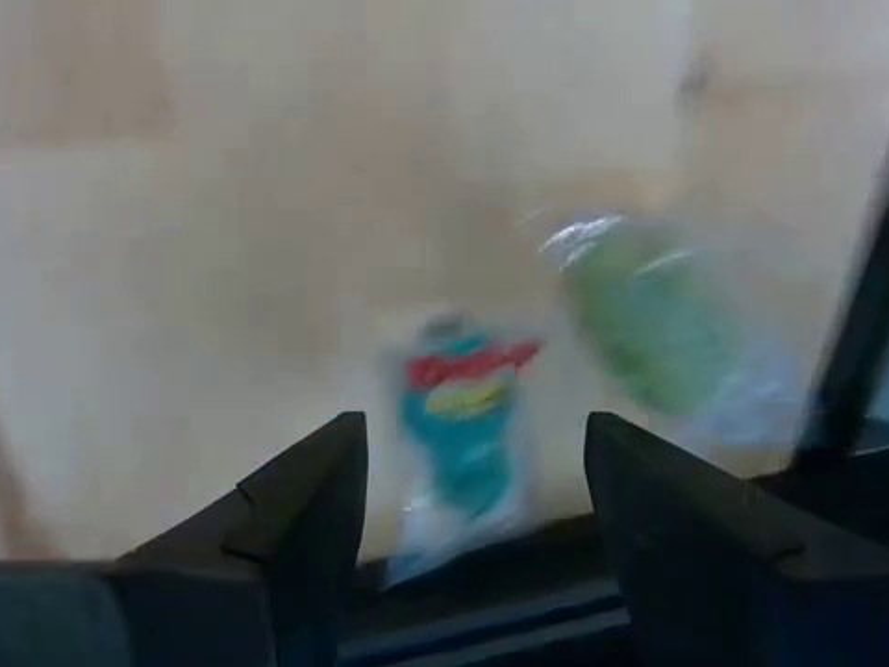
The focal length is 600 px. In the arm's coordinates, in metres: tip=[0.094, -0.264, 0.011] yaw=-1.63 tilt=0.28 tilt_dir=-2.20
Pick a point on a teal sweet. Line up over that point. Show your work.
Teal sweet: pixel (463, 417)
Spot straight below the gripper: (447, 368)
Error right in the picture ≈ 0.004 m
Error up in the picture ≈ -0.015 m
Picture right, in the arm's axes = (cos(yaw), sin(yaw)) = (cos(-1.63), sin(-1.63)) = (-0.059, -0.998)
Picture up, in the arm's axes = (-sin(yaw), cos(yaw)) = (0.998, -0.059)
Move = error right · picture right + error up · picture up = 0.004 · (-0.059, -0.998) + (-0.015) · (0.998, -0.059) = (-0.015, -0.003) m
Target = tip + move = (0.094, -0.264) + (-0.015, -0.003) = (0.079, -0.267) m
Distance to move = √((-0.015)² + (-0.003)²) = 0.015 m
Already lined up (within 0.02 m)? 0.015 < 0.02, so yes
